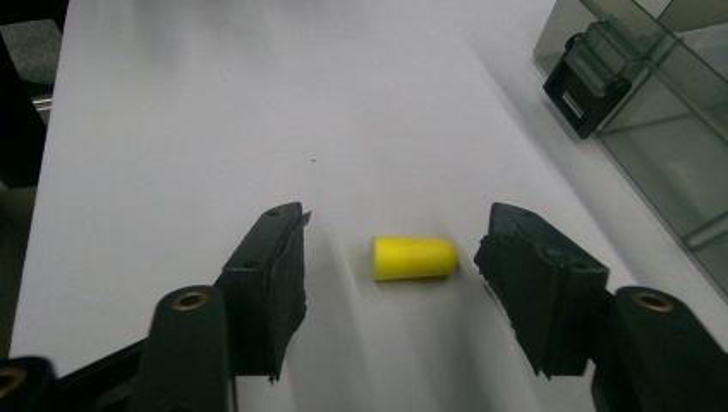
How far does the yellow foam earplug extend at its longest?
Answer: Based on the photo, the length of the yellow foam earplug is estimated at 0.9 inches.
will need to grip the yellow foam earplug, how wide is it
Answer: Edge to edge, the yellow foam earplug spans 0.4 inches.
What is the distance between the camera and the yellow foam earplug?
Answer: The yellow foam earplug appears at a camera distance of 4.0 inches.
